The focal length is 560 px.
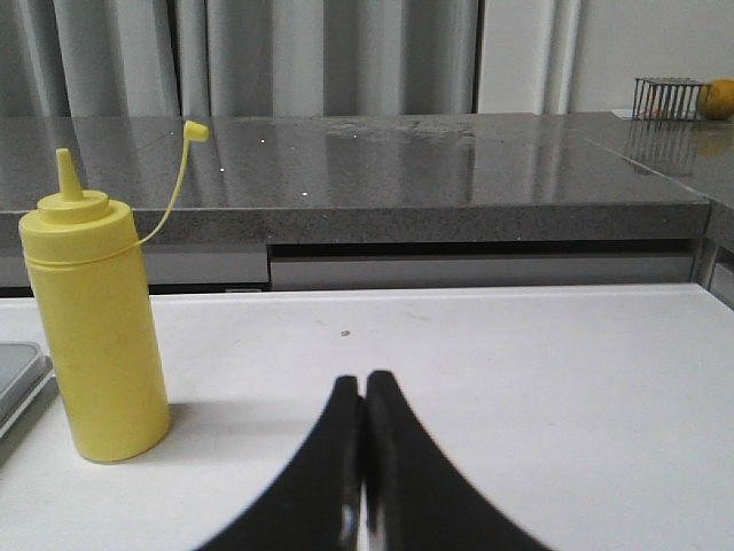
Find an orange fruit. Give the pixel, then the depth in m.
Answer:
(718,98), 1.007 m

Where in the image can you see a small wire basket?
(666,98)

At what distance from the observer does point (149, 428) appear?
15.30 inches

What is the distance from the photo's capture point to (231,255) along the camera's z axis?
60.5 cm

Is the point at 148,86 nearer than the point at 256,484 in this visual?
No

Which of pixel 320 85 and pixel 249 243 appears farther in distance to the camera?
pixel 320 85

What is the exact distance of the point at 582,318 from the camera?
549 millimetres

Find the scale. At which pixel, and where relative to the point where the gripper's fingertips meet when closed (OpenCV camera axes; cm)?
(20, 379), offset (-24.7, 5.1, 28.8)

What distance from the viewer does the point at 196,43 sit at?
3.573 feet

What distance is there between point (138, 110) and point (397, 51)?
531 mm

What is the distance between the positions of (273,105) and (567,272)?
786 mm

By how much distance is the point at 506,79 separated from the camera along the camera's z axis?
112.7 centimetres

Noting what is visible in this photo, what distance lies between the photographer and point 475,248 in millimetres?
621

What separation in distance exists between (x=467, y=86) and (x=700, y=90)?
41.6cm

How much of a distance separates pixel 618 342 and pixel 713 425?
0.12 m

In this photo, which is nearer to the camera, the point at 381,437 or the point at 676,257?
the point at 381,437

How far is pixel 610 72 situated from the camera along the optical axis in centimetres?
113.6

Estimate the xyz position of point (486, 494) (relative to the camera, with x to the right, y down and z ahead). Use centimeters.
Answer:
(7.6, 14.2, 34.8)

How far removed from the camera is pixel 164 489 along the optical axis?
355 millimetres

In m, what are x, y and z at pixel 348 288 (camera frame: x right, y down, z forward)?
(-0.016, 0.029, 0.624)
